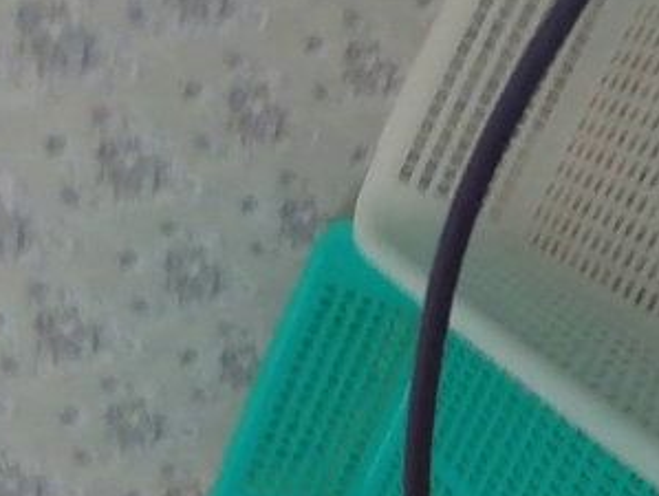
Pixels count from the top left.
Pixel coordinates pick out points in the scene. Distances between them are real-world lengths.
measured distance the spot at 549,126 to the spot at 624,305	14.0 cm.
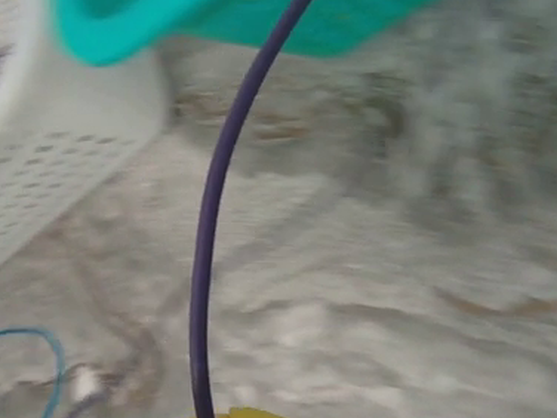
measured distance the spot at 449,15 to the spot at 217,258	13.2 cm.
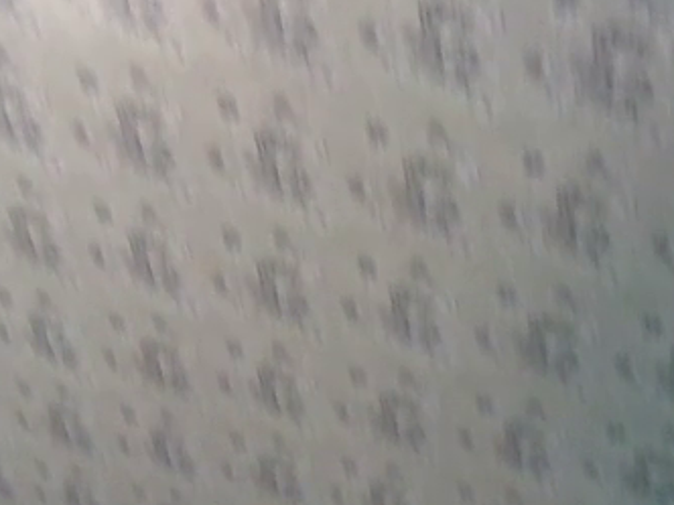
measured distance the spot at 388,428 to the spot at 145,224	22.3 cm.
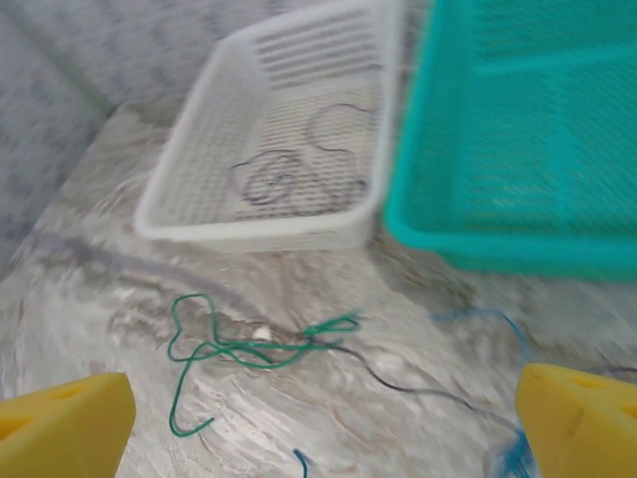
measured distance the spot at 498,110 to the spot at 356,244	22.8 cm.
